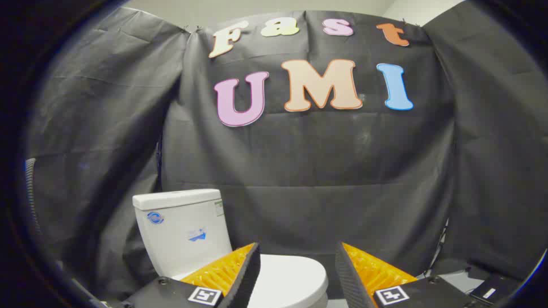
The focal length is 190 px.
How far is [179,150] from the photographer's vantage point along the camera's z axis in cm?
90.6

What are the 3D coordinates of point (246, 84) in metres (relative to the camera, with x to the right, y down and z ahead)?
(-0.146, -0.395, 0.856)

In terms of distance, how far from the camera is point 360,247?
0.682 meters

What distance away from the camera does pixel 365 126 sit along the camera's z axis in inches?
28.00

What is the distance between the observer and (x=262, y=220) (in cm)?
80.4

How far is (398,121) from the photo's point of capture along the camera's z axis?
2.208 ft

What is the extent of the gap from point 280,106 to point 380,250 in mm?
902

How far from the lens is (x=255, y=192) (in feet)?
2.683

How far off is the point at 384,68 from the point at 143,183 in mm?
1366

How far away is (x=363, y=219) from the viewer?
694 mm

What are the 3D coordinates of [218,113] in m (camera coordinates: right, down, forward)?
(-0.277, -0.236, 0.883)

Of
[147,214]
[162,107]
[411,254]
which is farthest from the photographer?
[162,107]

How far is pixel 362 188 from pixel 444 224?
0.527 meters

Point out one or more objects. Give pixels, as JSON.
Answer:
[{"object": "toilet", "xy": [276, 286]}]

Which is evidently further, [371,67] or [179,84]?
[179,84]

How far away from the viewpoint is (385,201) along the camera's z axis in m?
0.673

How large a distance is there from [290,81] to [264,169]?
476 mm
